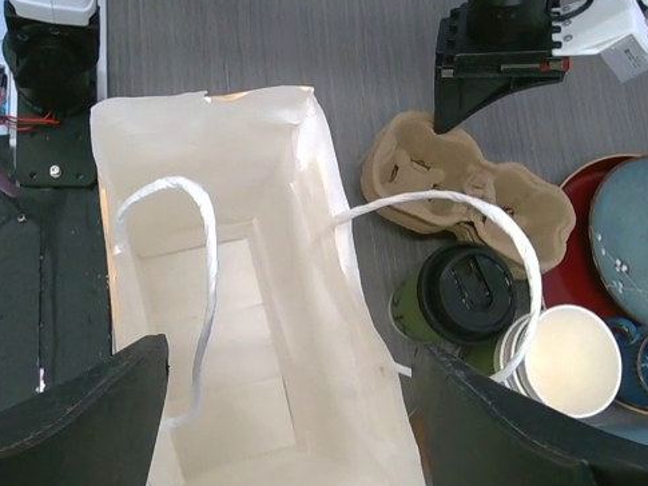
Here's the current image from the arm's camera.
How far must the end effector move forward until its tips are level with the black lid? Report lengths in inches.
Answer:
7.6
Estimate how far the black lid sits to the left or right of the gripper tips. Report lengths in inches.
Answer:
right: 5.5
